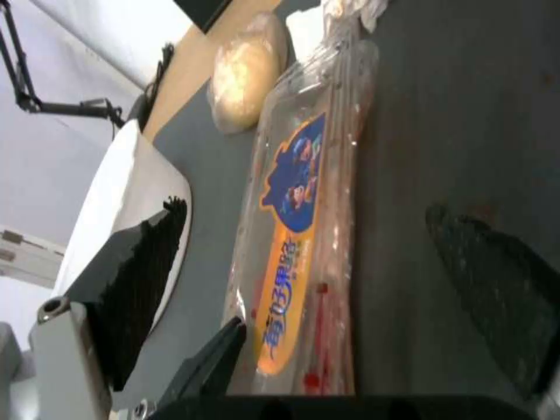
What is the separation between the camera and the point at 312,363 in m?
0.153

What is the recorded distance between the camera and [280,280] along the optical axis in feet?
0.604

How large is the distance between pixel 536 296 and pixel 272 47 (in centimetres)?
28.1

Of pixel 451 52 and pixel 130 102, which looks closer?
pixel 451 52

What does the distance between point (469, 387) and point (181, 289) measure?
299 millimetres

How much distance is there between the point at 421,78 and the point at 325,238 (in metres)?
0.114

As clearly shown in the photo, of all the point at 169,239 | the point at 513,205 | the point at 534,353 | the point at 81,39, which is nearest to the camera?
the point at 534,353

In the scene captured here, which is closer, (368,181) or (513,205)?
(513,205)

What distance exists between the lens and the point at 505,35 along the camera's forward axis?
6.64 inches

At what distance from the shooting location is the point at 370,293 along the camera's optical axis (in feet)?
0.577

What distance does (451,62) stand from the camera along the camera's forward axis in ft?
0.617

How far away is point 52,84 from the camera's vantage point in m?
0.895

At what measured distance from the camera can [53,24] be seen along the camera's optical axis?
0.768m

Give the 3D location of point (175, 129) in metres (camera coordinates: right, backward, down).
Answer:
(-0.199, -0.539, -0.113)

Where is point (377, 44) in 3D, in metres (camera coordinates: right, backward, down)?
(0.081, -0.239, -0.105)

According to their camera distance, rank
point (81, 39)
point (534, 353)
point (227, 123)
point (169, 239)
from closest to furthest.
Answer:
point (534, 353) → point (169, 239) → point (227, 123) → point (81, 39)

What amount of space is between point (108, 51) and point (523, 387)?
3.437 feet

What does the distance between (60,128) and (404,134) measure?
4.063ft

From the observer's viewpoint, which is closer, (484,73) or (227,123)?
(484,73)

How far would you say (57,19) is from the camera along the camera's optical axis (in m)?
0.785

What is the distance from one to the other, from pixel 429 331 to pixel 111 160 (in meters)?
0.432

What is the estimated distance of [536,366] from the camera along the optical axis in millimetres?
73

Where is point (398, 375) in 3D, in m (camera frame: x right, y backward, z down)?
(0.062, -0.149, 0.066)
